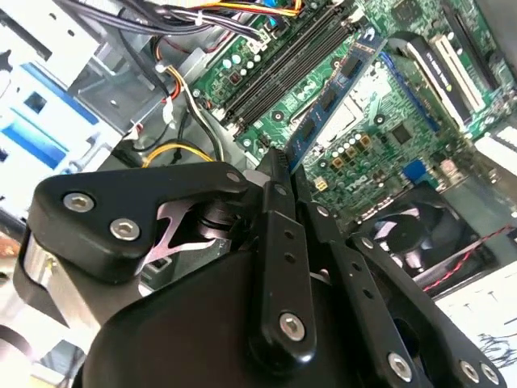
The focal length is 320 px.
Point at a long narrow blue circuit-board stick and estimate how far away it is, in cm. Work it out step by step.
Location: (368, 44)
Endpoints: (287, 159), (376, 34)
Apparent size = √((376 - 287)² + (159 - 34)²) = 153 px
Real size ≈ 6.8 cm
Depth = focal length · real size / apparent size = 320 · 6.8 / 153 = 14.2 cm
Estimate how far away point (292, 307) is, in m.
0.070
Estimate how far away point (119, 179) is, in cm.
8.8
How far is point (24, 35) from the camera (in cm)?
16.0
